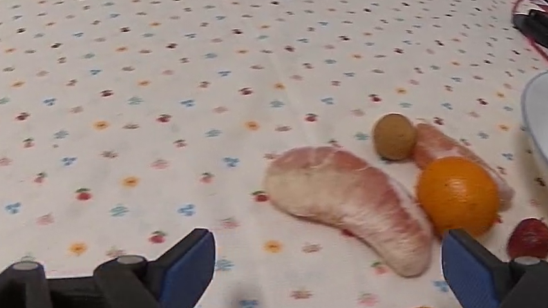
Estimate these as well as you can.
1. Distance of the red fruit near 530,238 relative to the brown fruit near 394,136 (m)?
0.094 m
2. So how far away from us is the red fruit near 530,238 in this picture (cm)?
22.0 cm
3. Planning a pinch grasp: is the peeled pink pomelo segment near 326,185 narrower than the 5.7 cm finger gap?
yep
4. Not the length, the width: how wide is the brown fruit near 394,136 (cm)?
2.5 cm
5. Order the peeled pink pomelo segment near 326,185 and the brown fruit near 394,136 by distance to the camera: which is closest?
the peeled pink pomelo segment
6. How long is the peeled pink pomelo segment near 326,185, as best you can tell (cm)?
8.7 cm
